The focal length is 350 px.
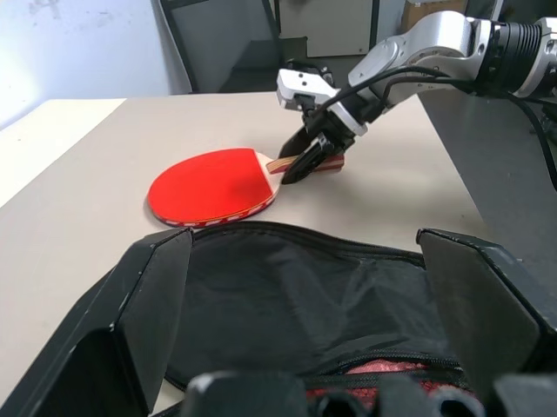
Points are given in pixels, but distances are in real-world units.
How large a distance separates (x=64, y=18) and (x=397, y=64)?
798 millimetres

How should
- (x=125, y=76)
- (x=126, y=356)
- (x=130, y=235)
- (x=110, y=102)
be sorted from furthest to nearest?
1. (x=125, y=76)
2. (x=110, y=102)
3. (x=130, y=235)
4. (x=126, y=356)

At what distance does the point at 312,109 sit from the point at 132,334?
1.063 ft

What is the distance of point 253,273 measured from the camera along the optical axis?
30.7 cm

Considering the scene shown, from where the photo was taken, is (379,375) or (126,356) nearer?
(126,356)

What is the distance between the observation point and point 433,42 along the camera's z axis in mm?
286

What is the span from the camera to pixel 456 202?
37.8 cm

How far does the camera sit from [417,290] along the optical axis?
28.1 cm

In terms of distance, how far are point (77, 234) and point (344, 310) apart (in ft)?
0.999

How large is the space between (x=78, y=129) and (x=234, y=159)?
34.8cm

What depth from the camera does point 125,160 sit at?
0.508 m

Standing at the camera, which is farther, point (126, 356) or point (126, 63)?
point (126, 63)

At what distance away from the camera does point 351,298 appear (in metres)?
0.278

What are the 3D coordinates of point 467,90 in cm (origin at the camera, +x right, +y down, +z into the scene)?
(17.6, -11.3, 31.2)

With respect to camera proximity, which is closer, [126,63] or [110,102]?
[110,102]

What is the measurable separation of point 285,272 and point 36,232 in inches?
11.73

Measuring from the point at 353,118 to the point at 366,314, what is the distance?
202 millimetres

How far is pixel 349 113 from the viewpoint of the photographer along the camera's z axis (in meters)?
0.358

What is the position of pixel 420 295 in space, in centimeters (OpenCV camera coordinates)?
(11.7, 6.9, 27.8)

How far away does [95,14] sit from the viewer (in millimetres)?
831

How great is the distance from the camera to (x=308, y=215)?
1.247 feet

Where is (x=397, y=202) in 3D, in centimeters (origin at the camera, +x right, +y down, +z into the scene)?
(13.4, -1.0, 38.4)

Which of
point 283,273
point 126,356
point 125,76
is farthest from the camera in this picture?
point 125,76
